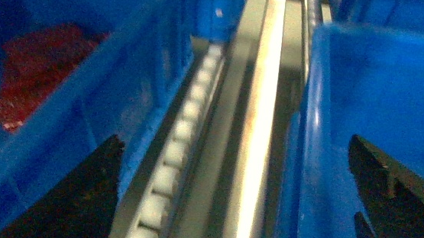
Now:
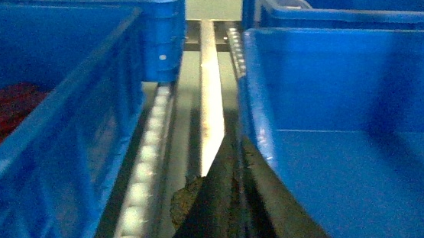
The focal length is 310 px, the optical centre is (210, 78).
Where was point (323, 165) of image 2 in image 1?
hidden
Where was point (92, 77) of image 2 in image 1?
[113, 63]
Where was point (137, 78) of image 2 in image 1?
[183, 40]
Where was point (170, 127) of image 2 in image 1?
[215, 96]
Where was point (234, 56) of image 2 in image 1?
[305, 12]
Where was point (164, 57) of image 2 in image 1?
[221, 12]
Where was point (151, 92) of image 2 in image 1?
[202, 48]
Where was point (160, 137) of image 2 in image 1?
[201, 110]
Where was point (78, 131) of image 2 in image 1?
[89, 131]
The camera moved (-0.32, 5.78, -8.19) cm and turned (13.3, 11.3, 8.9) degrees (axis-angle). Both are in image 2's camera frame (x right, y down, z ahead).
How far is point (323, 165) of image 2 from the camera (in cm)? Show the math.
In image 1: hidden, so can't triangulate
Depth by eye ≈ 41.1 cm
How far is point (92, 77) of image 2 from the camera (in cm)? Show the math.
In image 1: (113, 63)
Lens distortion: small
Corrected for the turn = (113, 63) rotated by (-13.3, -11.3, -8.9) degrees = (42, 160)
Disparity in y = 160 − 77 = 83 px
Pixels from centre = 160 − 78 = 82 px
Depth = (focal length × move down − pixels from centre × move ahead) / disparity = (310 × 5.78 − 82 × (-8.19)) / 83 = (1791.8 − (-671.58)) / 83 = 2463.38 / 83 = 29.7 cm
